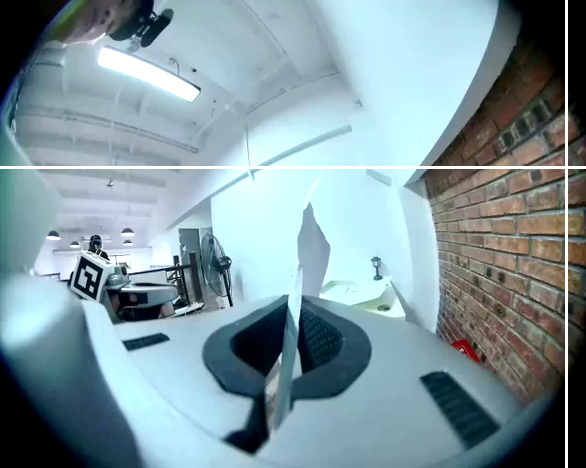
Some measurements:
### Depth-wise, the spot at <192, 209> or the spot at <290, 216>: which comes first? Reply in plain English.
Of the spot at <192, 209> and the spot at <290, 216>, nearest the camera position is the spot at <290, 216>.

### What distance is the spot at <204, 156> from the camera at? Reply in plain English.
The distance between the lens and the spot at <204, 156> is 2.29 m.

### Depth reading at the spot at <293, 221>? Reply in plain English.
The camera's distance to the spot at <293, 221> comes out to 1.43 m.

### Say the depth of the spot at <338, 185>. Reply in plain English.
The z-distance from the camera to the spot at <338, 185> is 1.22 m.

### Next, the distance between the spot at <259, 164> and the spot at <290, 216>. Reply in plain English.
The distance of the spot at <259, 164> from the spot at <290, 216> is about 0.77 m.

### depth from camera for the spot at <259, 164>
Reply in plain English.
The range from the camera to the spot at <259, 164> is 1.59 m.

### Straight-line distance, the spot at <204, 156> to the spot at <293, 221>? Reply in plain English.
Taking depth into account, the spot at <204, 156> and the spot at <293, 221> are 2.39 m apart.

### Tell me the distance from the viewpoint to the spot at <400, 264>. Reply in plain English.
The z-distance from the camera to the spot at <400, 264> is 0.95 m.

